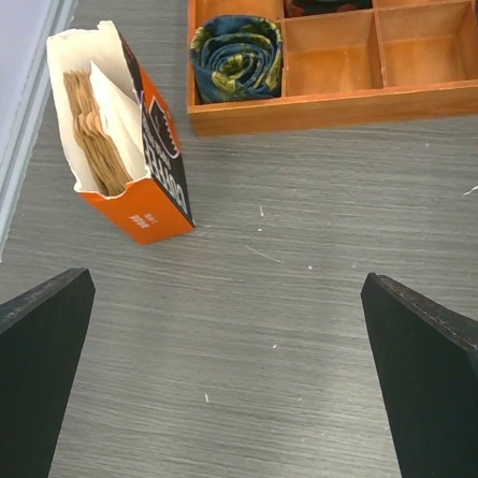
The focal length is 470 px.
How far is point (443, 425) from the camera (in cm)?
9.4
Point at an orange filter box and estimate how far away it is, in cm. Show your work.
Pixel: (150, 208)
Endpoints: (90, 30), (148, 243)
Size in the image = √((148 − 90)² + (243 − 30)²) = 221 px
Physical size ≈ 17.5 cm
Distance = focal length × physical size ÷ size in the image = 470 × 17.5 ÷ 221 = 37.2 cm
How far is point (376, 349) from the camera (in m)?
0.136
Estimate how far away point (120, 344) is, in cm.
40.2
